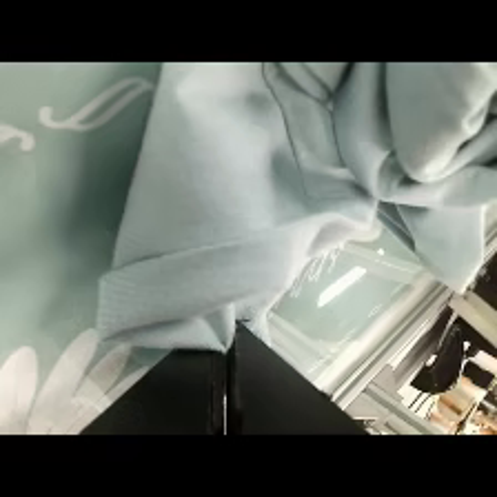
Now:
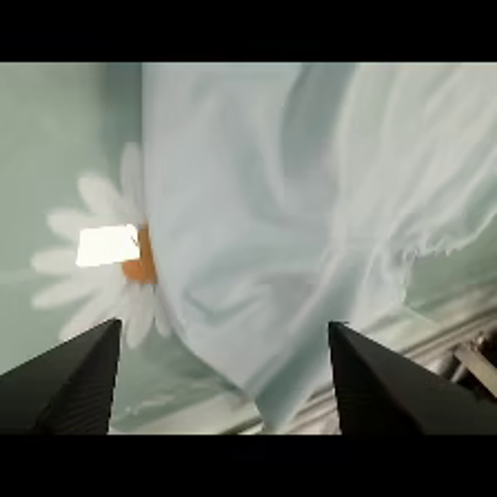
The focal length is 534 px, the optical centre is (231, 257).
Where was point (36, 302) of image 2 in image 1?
out of view
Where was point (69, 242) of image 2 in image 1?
out of view
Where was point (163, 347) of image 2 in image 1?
out of view
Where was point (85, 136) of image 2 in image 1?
out of view
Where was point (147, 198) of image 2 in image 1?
out of view
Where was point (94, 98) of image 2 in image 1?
out of view
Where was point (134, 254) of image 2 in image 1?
out of view
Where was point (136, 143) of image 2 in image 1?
out of view
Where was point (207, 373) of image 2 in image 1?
out of view
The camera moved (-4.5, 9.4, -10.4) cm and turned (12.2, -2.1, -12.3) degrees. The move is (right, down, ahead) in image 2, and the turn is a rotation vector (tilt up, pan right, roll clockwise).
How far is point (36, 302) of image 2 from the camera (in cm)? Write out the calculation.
Match in image 1: out of view, so can't triangulate
Estimated depth ≈ 23.3 cm
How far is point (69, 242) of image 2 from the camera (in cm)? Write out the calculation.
Match in image 1: out of view, so can't triangulate
Estimated depth ≈ 23.0 cm
